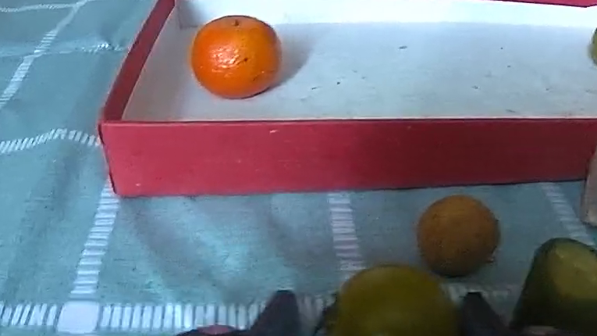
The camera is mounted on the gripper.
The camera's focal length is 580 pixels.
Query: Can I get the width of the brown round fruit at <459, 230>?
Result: Approx. 2.7 cm
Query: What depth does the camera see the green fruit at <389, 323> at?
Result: Approx. 13.7 cm
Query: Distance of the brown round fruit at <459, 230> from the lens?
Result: Approx. 18.3 cm
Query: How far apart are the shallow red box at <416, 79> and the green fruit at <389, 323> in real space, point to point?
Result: Approx. 19.1 cm
